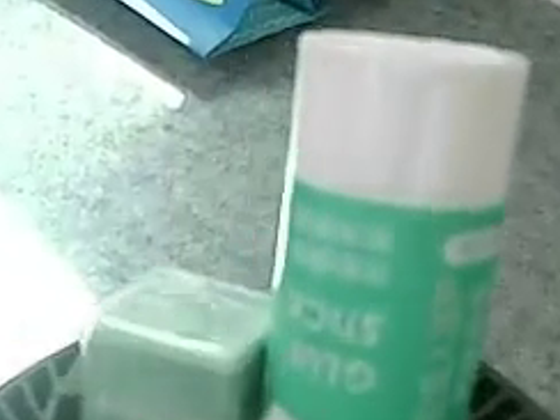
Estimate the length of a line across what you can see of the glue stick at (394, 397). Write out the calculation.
True size ~ 2.0 cm
Edge pixels: (269, 384), (468, 406)
Size in the image = sqrt((468 - 269)**2 + (406 - 384)**2) = 200 px
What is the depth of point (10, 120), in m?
0.499
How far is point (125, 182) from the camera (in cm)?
46.1
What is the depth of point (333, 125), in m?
0.091
